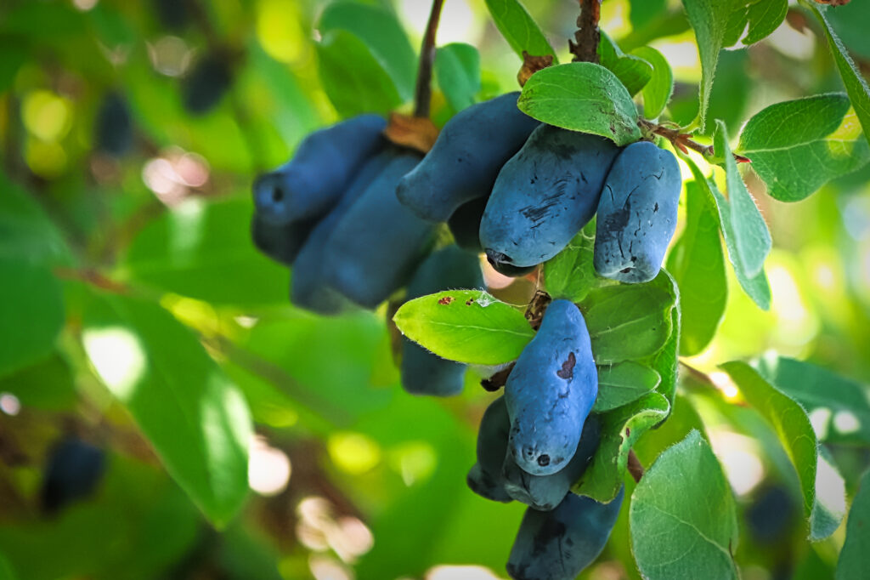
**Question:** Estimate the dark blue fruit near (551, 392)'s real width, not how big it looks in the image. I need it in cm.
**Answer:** About 1.0 cm.

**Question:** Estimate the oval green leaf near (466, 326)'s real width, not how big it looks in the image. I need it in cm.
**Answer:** About 0.9 cm.

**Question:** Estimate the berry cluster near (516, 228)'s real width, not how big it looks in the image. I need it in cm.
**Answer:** About 5.0 cm.

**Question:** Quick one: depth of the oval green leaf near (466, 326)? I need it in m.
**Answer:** About 0.154 m.

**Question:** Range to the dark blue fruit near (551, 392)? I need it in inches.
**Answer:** It's about 5.5 in away.

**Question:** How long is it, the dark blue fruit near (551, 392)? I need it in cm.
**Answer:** It measures roughly 2.0 cm.

